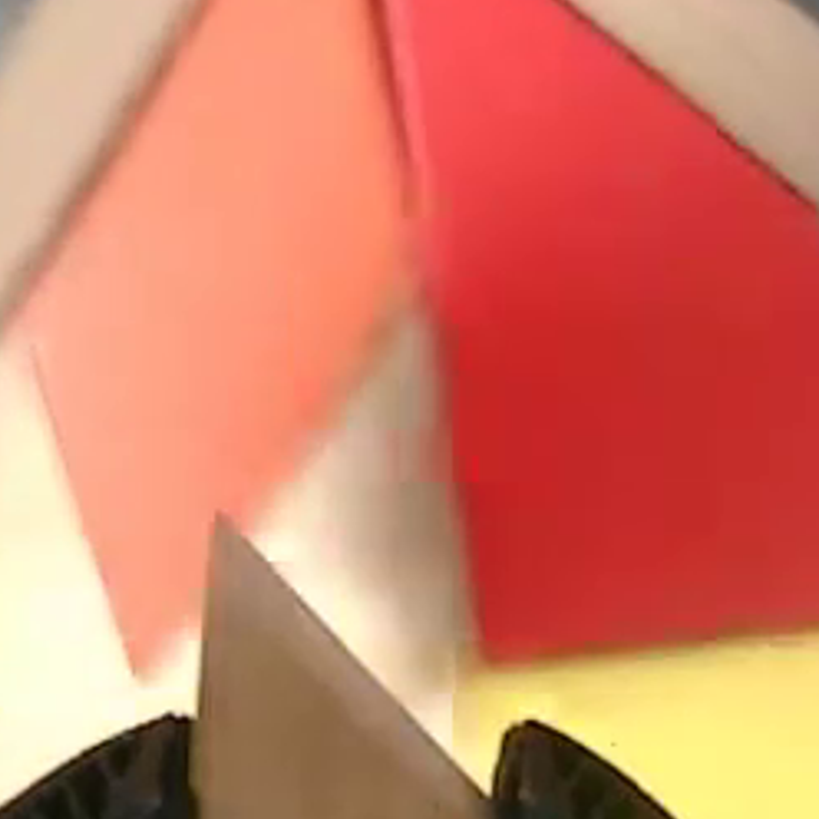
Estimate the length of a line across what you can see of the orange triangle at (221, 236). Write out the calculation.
Physical size ≈ 2.8 cm
Opposite edges: (105, 169), (384, 332)
Apparent size = √((384 − 105)² + (332 − 169)²) = 323 px
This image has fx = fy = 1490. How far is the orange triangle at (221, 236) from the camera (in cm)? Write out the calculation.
Depth = focal length × physical size / apparent size = 1490 × 2.8 / 323 = 12.9 cm
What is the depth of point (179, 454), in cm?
14.0
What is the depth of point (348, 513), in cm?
14.4
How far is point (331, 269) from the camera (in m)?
0.13
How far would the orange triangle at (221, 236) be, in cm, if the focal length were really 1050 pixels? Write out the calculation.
Depth = focal length × physical size / apparent size = 1050 × 2.8 / 323 = 9.1 cm
